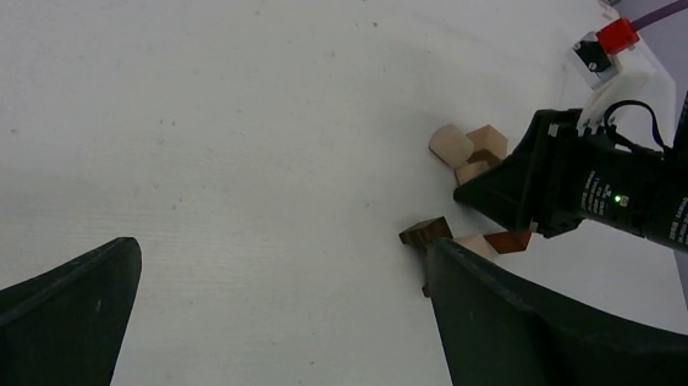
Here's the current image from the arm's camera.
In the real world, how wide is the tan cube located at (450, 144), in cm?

Around 3.8 centimetres.

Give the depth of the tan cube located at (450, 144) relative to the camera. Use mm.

Around 435 millimetres.

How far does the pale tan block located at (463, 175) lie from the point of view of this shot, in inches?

Around 17.7 inches.

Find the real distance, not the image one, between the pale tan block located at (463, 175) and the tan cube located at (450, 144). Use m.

Around 0.036 metres.

